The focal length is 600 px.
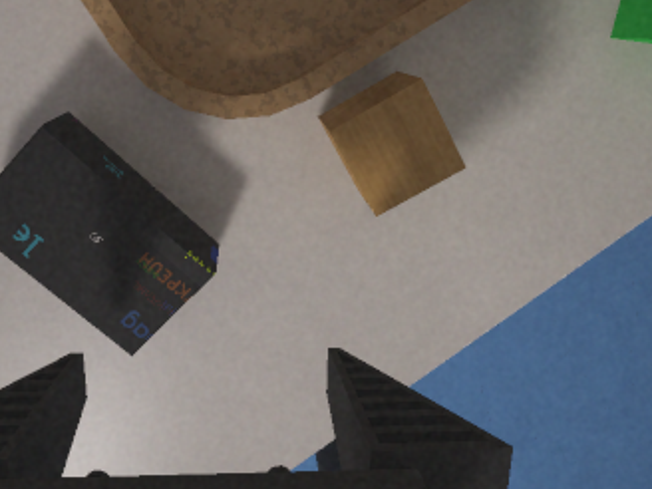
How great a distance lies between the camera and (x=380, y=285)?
22.8 centimetres

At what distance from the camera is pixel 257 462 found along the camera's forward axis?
0.815ft

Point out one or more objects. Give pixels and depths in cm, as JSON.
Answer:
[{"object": "box", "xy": [94, 233], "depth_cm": 17.9}, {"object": "cube", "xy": [392, 142], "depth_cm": 17.8}]

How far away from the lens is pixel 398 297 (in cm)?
23.0

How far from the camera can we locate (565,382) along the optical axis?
1.093m

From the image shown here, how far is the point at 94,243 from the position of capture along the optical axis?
0.590 ft

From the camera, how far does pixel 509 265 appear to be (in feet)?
0.760

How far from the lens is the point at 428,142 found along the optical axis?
0.590ft

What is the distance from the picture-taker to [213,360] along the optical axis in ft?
0.755

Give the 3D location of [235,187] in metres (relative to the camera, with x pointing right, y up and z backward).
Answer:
(-0.032, 0.020, -0.208)
